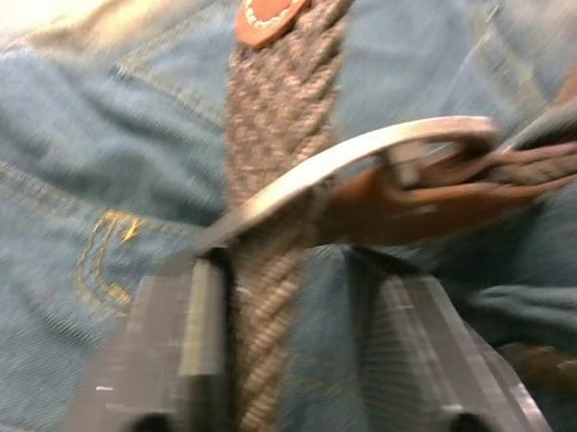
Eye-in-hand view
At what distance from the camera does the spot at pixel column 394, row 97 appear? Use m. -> The depth is 0.217 m.
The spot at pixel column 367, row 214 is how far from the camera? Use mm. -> Roughly 89 mm from the viewpoint.
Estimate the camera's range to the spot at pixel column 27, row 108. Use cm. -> 20.9 cm, roughly.
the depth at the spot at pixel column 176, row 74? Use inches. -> It's about 9.3 in away.
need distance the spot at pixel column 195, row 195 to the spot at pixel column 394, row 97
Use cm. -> Approximately 9.9 cm.
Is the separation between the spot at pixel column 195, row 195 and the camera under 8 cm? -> No
